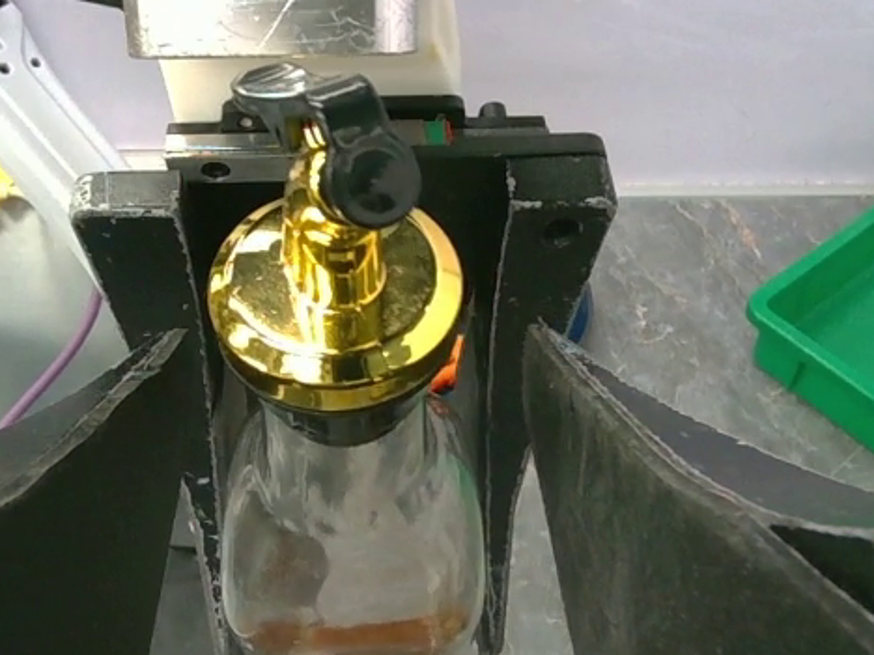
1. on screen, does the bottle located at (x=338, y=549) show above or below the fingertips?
Below.
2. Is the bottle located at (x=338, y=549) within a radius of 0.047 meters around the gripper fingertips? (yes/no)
Yes.
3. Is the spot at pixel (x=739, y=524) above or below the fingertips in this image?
Below.
